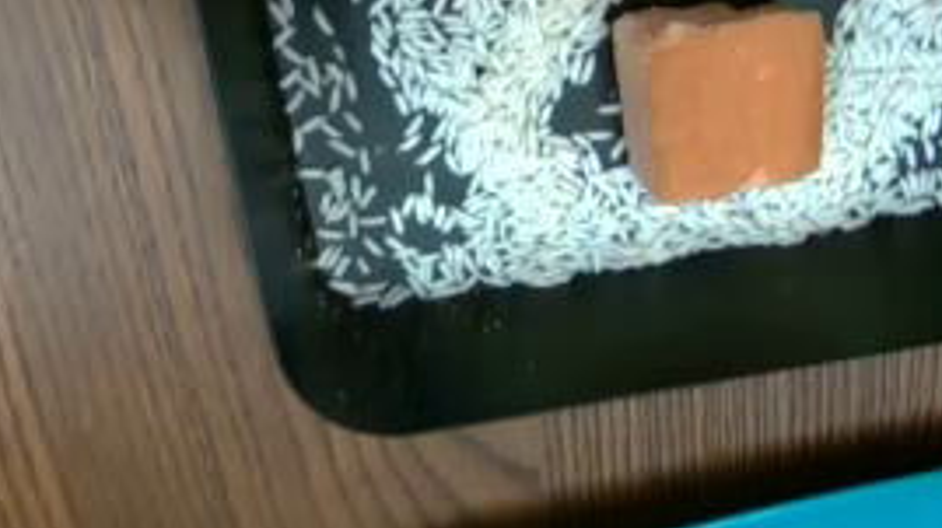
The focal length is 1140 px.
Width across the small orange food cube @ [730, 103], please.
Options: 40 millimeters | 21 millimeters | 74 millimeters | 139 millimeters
40 millimeters
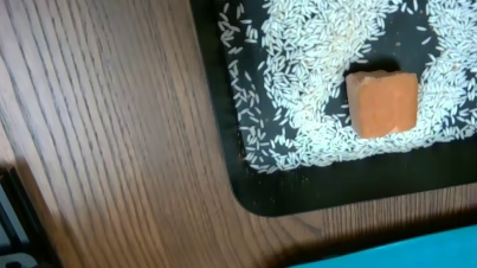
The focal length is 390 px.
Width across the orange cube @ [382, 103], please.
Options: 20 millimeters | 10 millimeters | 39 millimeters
39 millimeters
